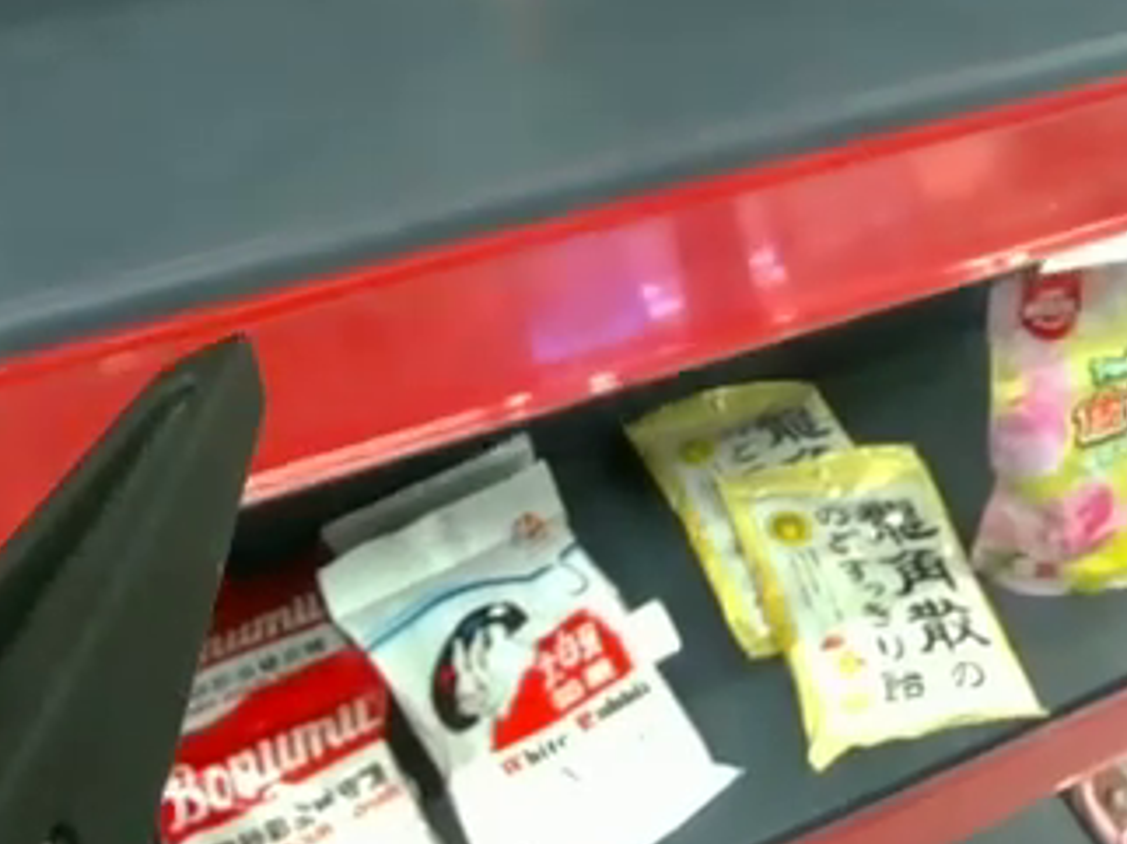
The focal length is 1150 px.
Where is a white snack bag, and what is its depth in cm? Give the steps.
Pixel: (477, 607)
Endpoints: (432, 749), (646, 630)
Apparent size = √((646 − 432)² + (749 − 630)²) = 245 px
True size ≈ 12.7 cm
Depth = focal length × true size / apparent size = 1150 × 12.7 / 245 = 59.6 cm
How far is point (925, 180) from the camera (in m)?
0.267
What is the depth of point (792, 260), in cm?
26.1
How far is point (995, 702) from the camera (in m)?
0.622
